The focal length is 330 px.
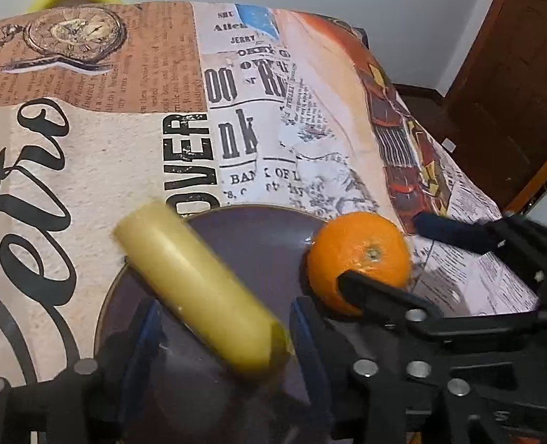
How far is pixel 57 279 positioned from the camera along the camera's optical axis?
167 mm

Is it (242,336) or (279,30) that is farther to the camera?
(279,30)

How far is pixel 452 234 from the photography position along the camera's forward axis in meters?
0.181

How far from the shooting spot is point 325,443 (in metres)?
0.148

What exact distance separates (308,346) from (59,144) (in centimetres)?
23.8

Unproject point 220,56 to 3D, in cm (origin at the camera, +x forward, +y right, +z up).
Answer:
(34.0, -5.7, 19.2)

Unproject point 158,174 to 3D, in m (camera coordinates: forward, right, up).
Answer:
(0.240, -0.089, 0.037)

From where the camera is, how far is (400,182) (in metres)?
0.303

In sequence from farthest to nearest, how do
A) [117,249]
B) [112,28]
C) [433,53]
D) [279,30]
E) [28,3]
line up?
1. [433,53]
2. [28,3]
3. [279,30]
4. [112,28]
5. [117,249]

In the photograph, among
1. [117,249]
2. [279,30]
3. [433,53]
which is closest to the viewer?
[117,249]

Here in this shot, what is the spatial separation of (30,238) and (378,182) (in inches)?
11.32

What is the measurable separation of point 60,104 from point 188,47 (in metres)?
0.176

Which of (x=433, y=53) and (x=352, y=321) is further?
(x=433, y=53)

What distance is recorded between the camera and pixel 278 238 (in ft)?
0.698

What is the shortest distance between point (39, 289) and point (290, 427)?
16.8cm

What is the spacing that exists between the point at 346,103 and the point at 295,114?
0.218 feet

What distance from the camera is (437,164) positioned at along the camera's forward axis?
0.351 meters

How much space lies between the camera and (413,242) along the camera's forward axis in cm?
26.5

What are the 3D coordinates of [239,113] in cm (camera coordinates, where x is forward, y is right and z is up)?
(29.7, -3.1, 10.3)

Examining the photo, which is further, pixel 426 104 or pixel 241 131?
pixel 426 104

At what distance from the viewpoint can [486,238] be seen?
0.161m

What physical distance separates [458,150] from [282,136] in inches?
69.77

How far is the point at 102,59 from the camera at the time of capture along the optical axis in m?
0.286
